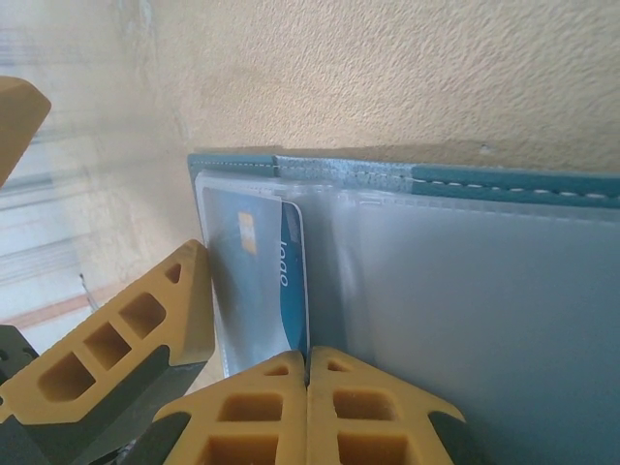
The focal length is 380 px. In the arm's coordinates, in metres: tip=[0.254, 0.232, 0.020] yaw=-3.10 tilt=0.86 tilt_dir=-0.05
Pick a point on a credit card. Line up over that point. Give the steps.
Credit card: pixel (257, 281)
Where the gripper would land: (333, 353)
Gap right in the picture ≈ -0.031 m
Gap up in the picture ≈ 0.009 m
Picture right, in the arm's axes = (cos(yaw), sin(yaw)) = (cos(-3.10), sin(-3.10)) = (-0.999, -0.042)
Picture up, in the arm's axes = (-sin(yaw), cos(yaw)) = (0.042, -0.999)
Move = gap right · picture right + gap up · picture up = -0.031 · (-0.999, -0.042) + 0.009 · (0.042, -0.999) = (0.031, -0.008) m
New position = tip + move = (0.254, 0.232) + (0.031, -0.008) = (0.285, 0.224) m
Length of the move = √(0.031² + (-0.008)²) = 0.032 m
Lined up before the move (within 0.02 m)? 0.032 ≥ 0.02, so no
